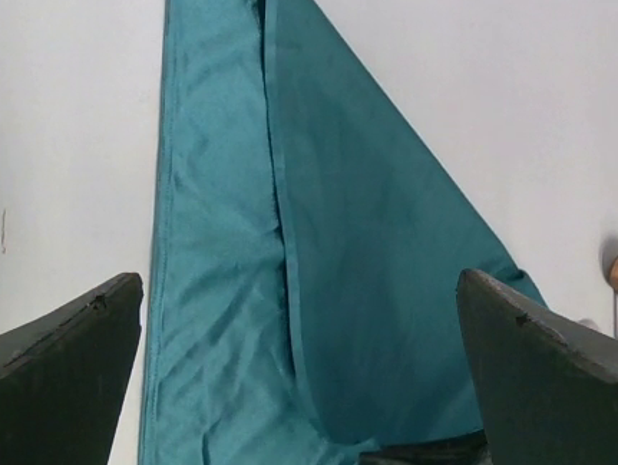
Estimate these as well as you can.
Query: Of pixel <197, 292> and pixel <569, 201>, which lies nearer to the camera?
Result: pixel <197, 292>
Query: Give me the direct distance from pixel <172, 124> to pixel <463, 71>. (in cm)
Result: 24.5 cm
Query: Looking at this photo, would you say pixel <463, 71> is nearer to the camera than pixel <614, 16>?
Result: yes
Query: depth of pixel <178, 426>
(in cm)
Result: 35.2 cm
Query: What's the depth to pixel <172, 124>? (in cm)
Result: 34.4 cm
